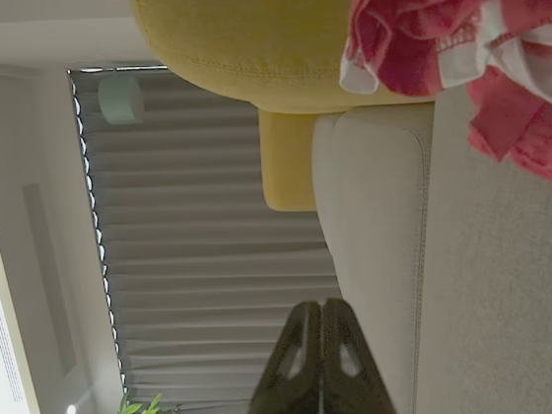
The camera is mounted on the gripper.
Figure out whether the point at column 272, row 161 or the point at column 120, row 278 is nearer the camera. point at column 272, row 161
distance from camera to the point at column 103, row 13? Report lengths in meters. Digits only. 1.87
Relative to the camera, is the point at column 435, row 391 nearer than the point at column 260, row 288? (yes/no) Yes.
